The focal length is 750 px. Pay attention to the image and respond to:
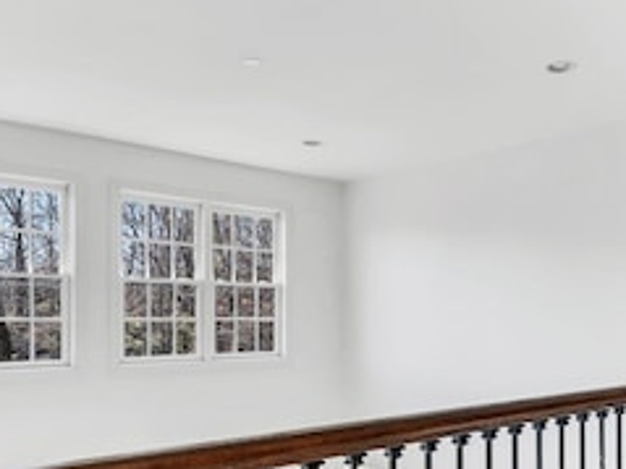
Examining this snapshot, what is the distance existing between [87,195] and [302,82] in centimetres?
219

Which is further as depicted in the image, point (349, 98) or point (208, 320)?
point (208, 320)

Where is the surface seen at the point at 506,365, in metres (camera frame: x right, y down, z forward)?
(1.56, 1.05, 5.79)

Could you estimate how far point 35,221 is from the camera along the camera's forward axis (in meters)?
5.82

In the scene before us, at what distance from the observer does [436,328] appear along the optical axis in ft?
21.1

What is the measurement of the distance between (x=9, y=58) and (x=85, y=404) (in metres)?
2.57

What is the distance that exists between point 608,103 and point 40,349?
168 inches

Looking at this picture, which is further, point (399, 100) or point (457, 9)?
point (399, 100)

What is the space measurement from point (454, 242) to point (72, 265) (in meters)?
2.93

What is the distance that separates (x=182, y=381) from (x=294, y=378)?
1163 mm

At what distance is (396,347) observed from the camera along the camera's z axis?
6798 millimetres

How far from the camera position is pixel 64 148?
19.3 ft

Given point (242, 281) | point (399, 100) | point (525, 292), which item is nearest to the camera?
point (399, 100)

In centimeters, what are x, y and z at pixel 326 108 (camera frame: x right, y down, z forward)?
(12, -79, 503)

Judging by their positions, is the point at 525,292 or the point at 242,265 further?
the point at 242,265

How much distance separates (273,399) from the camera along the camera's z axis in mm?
6847

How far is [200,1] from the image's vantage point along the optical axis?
3.48 meters

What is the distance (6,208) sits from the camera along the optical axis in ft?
18.8

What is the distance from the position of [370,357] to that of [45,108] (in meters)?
3.42

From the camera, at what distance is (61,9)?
12.1ft

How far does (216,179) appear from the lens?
21.7 ft

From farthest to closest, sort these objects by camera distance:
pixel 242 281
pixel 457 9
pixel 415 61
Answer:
pixel 242 281 > pixel 415 61 > pixel 457 9

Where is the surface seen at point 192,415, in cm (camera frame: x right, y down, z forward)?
(-93, 149, 629)
